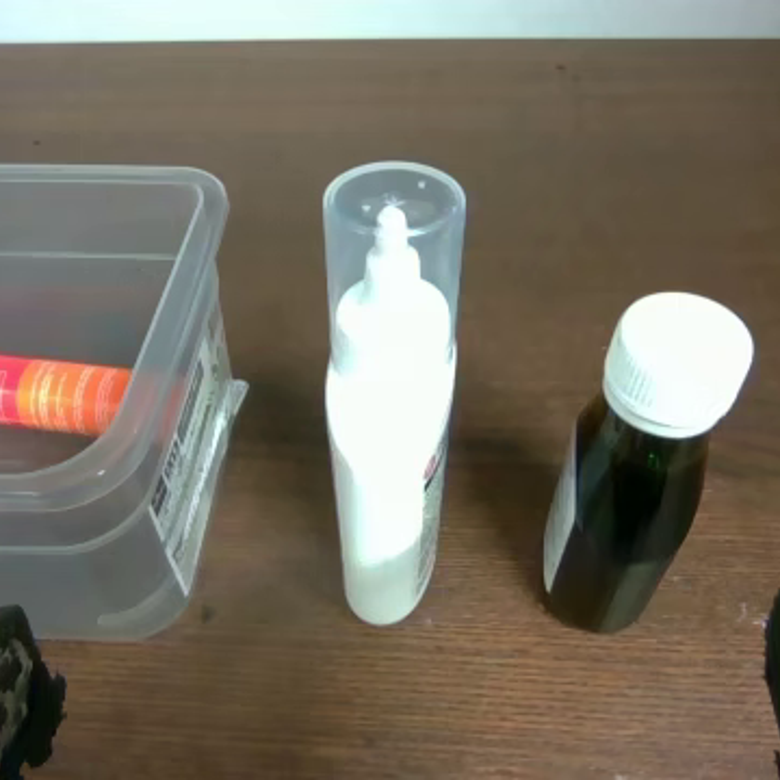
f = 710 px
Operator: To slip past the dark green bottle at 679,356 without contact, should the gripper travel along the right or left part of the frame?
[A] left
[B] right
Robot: A
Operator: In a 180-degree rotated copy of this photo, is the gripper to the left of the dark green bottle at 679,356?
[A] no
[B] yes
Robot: A
